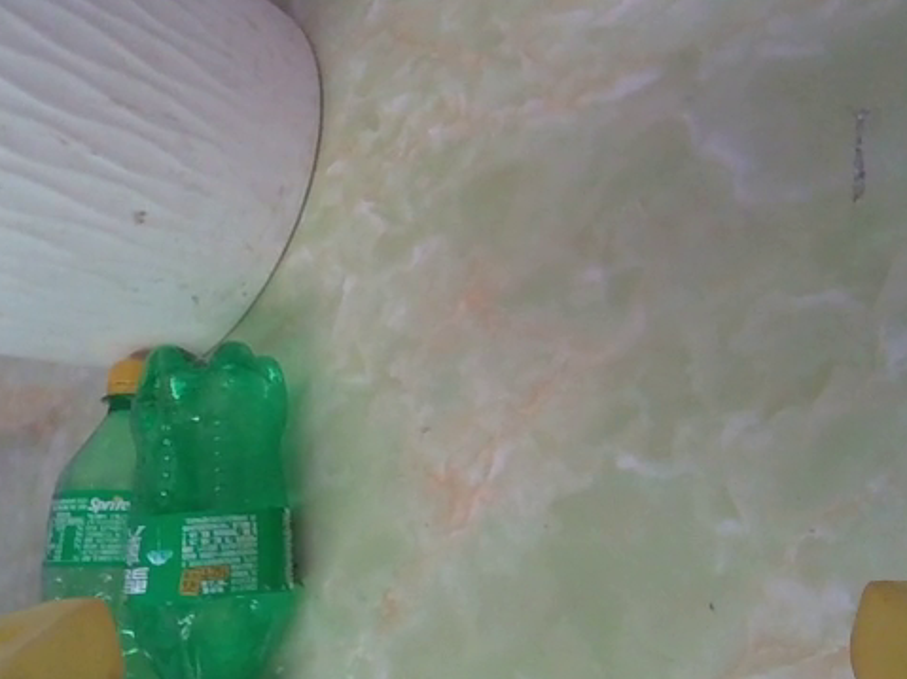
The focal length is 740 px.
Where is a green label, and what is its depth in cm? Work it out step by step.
Pixel: (88, 528)
Edges: (88, 490), (88, 564)
Apparent size = 564 − 490 = 74 px
True size ≈ 3.0 cm
Distance from the camera = focal length × true size / apparent size = 740 × 3.0 / 74 = 30.0 cm
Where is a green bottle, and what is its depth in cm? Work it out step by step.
Pixel: (209, 589)
Edges: (127, 569), (291, 563)
Apparent size = √((291 − 127)² + (569 − 563)²) = 164 px
True size ≈ 5.9 cm
Distance from the camera = focal length × true size / apparent size = 740 × 5.9 / 164 = 26.6 cm
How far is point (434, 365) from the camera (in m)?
0.281
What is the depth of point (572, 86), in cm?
27.0
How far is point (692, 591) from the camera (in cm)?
20.3
